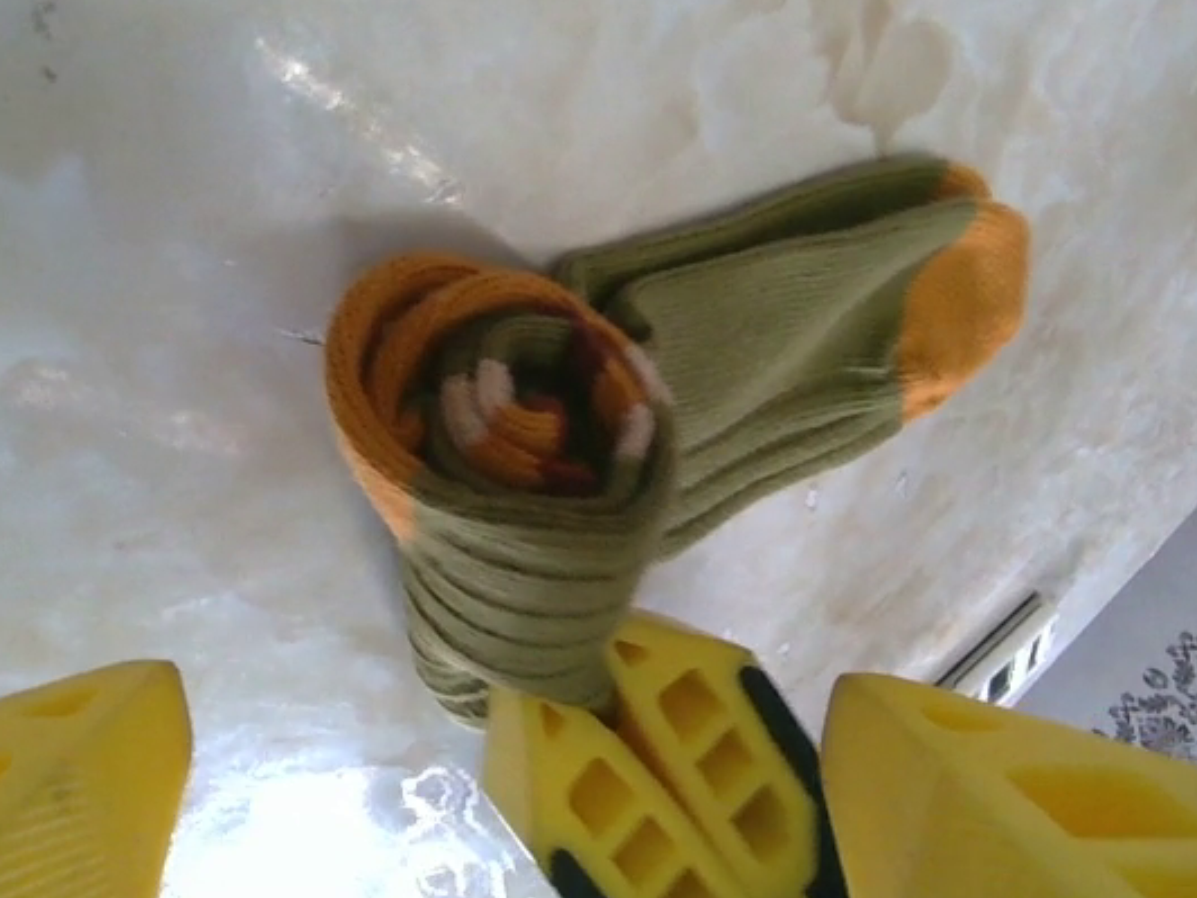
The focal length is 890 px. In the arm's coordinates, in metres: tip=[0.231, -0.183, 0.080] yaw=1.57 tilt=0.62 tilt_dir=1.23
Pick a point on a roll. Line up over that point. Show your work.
Roll: pixel (518, 451)
Going straight down, the gripper lands at: (265, 390)
Offset right in the picture: about 0.028 m
Offset up in the picture: about -0.006 m
Picture right, in the arm's axes = (cos(yaw), sin(yaw)) = (cos(1.57), sin(1.57)) = (0.001, 1.000)
Picture up, in the arm's axes = (-sin(yaw), cos(yaw)) = (-1.000, 0.001)
Move = offset right * picture right + offset up * picture up = 0.028 * (0.001, 1.000) + (-0.006) * (-1.000, 0.001) = (0.006, 0.028) m
Target = tip + move = (0.231, -0.183) + (0.006, 0.028) = (0.237, -0.155) m
Length of the move = sqrt(0.006^2 + 0.028^2) = 0.029 m
Lined up to begin with (within 0.02 m)? 0.029 >= 0.02, so no
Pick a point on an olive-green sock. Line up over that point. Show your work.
Olive-green sock: pixel (763, 327)
Going straight down, the gripper lands at: (265, 390)
Offset right in the picture: about 0.097 m
Offset up in the picture: about -0.015 m (measured parallel to the ground, though from here the point appears above the landing spot)
Picture right, in the arm's axes = (cos(yaw), sin(yaw)) = (cos(1.57), sin(1.57)) = (0.001, 1.000)
Picture up, in the arm's axes = (-sin(yaw), cos(yaw)) = (-1.000, 0.001)
Move = offset right * picture right + offset up * picture up = 0.097 * (0.001, 1.000) + (-0.015) * (-1.000, 0.001) = (0.015, 0.097) m
Target = tip + move = (0.231, -0.183) + (0.015, 0.097) = (0.246, -0.086) m
Length of the move = sqrt(0.015^2 + 0.097^2) = 0.098 m
Lined up to begin with (within 0.02 m)? 0.098 >= 0.02, so no
